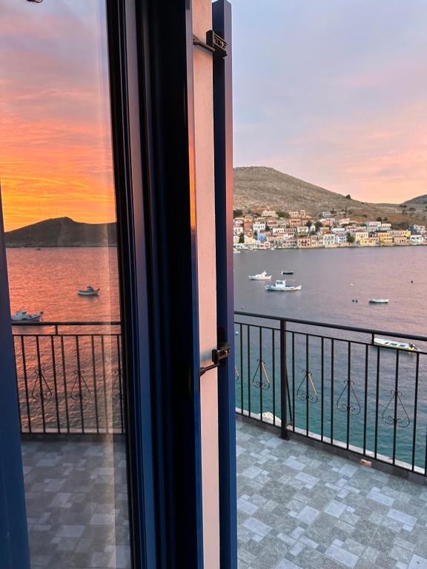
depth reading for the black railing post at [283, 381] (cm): 424
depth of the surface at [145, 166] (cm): 215
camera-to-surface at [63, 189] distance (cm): 193
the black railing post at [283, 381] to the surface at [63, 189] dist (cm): 282
